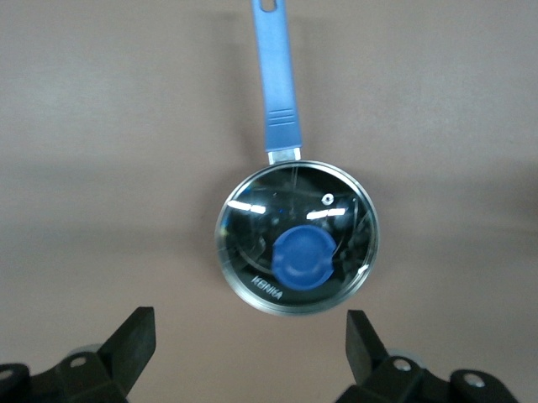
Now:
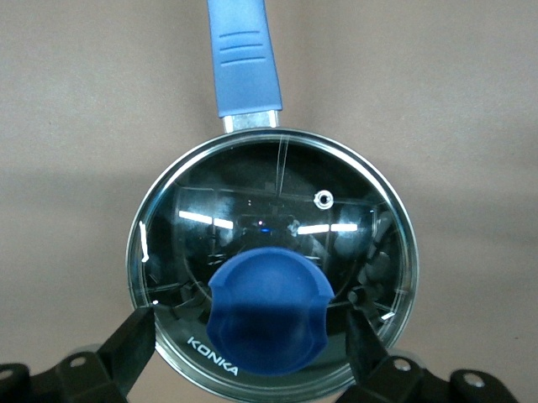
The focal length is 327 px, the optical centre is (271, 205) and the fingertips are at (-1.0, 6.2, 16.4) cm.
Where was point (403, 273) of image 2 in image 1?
[370, 238]
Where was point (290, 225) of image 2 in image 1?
[309, 213]
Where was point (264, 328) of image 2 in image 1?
[300, 267]
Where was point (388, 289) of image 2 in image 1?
[364, 250]
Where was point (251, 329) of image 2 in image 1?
[294, 265]
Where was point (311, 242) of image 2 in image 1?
[321, 222]
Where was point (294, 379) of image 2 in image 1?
[310, 301]
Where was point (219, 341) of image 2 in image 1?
[277, 272]
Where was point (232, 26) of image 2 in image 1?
[277, 106]
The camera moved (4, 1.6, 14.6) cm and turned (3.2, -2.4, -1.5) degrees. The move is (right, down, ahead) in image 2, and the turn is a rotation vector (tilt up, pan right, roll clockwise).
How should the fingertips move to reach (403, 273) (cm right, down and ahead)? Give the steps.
Match in image 1: (370, 238)
Lens distortion: small
Corrected for the turn = (370, 238) rotated by (-3.2, 2.4, 1.5) degrees = (385, 260)
Disparity in x = 385 − 403 = -18 px
Pixels from centre = 385 − 271 = 114 px
Depth = (focal length × move right − pixels from centre × move ahead) / disparity = (327 × 4 − 114 × 14.6) / (-18) = (1308 − 1664.4) / (-18) = -356.4 / (-18) = 19.8 cm
Right of the camera = (x − centre x) × depth / focal length = (403 − 271) × 19.8 / 327 = 8.0 cm
Down from the camera = (y − centre y) × depth / focal length = (273 − 205) × 19.8 / 327 = 4.1 cm
From the fingertips = (right, down, depth) − fingertips = (8.0, 4.1, 19.8) − (-1.0, 6.2, 16.4) = (9.0, -2.1, 3.4) cm
Is that point where the fingertips would close? no
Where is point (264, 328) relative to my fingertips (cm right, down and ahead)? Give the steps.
Match in image 1: (300, 267)
Lens distortion: small
Corrected for the turn = (300, 267) rotated by (-3.2, 2.4, 1.5) degrees = (312, 287)
Disparity in x = 312 − 264 = 48 px
Pixels from centre = 312 − 271 = 41 px
Depth = (focal length × move right − pixels from centre × move ahead) / disparity = (327 × 4 − 41 × 14.6) / 48 = (1308 − 598.6) / 48 = 709.4 / 48 = 14.8 cm
Right of the camera = (x − centre x) × depth / focal length = (264 − 271) × 14.8 / 327 = -0.3 cm
Down from the camera = (y − centre y) × depth / focal length = (328 − 205) × 14.8 / 327 = 5.6 cm
From the fingertips = (right, down, depth) − fingertips = (-0.3, 5.6, 14.8) − (-1.0, 6.2, 16.4) = (0.7, -0.6, -1.6) cm
Is that point where the fingertips would close? yes
